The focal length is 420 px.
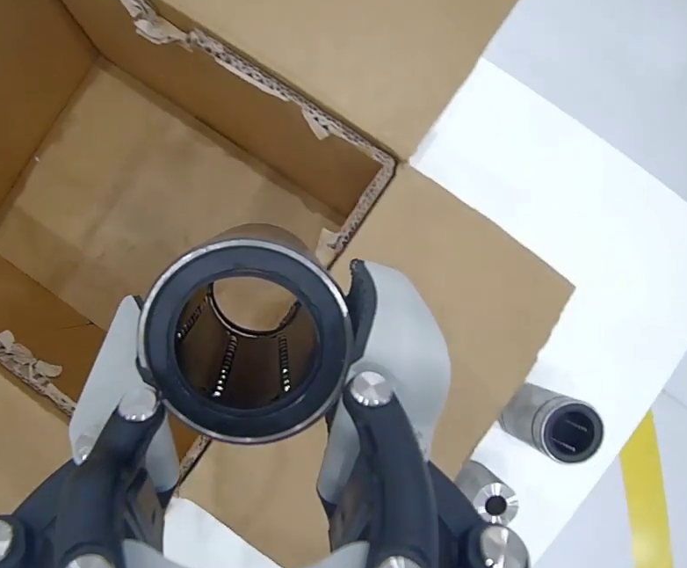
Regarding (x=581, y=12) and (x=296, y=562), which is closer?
(x=296, y=562)

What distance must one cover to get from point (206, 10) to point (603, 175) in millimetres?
386

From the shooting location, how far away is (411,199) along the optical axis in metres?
0.246

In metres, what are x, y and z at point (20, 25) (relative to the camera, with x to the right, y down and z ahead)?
(-0.240, -0.197, 0.269)

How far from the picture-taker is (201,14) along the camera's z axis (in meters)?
0.229

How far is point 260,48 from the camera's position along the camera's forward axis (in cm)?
23.3

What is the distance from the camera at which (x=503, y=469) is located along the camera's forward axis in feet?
1.366

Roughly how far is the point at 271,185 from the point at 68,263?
0.679ft

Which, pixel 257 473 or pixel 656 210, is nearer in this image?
pixel 257 473

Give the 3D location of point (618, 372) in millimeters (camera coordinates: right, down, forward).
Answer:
(257, 83, 431)

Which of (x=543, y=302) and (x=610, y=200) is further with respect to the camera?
(x=610, y=200)

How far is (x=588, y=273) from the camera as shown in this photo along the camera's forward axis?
0.432 meters

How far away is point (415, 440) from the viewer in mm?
82

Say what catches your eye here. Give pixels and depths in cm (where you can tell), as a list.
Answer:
- smaller steel cylinder [488,503]
- black end ring [244,426]
- larger steel cylinder [554,426]: 35.0 cm

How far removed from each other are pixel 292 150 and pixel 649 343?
38.3 centimetres

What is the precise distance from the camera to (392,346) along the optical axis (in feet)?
0.310

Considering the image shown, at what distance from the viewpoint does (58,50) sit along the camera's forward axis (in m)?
0.317

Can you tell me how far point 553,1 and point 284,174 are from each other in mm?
547
